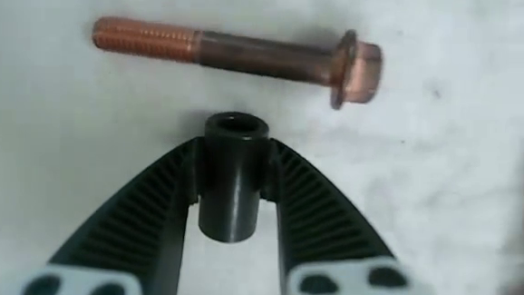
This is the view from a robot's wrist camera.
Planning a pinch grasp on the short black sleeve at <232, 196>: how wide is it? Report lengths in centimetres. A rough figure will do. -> I'd estimate 2 centimetres.
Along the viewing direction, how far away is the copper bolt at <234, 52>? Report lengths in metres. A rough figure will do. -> About 0.12 metres.
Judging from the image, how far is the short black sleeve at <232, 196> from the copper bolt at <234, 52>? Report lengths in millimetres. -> Somewhere around 44 millimetres.
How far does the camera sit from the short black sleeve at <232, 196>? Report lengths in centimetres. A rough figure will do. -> It's about 12 centimetres away.
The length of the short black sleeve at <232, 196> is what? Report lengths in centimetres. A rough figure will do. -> Approximately 4 centimetres.
